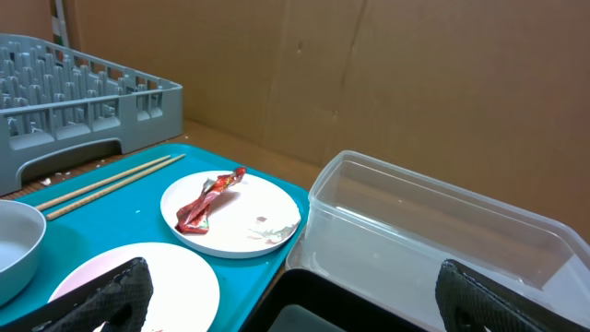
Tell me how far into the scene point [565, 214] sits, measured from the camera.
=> about 0.506 meters
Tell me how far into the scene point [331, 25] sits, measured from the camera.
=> about 0.549 meters
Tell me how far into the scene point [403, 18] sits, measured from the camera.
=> about 0.502 meters
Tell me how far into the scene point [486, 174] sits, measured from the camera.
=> about 0.533 meters
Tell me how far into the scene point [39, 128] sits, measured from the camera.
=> about 0.390 meters
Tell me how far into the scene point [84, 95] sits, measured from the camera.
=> about 0.634 meters
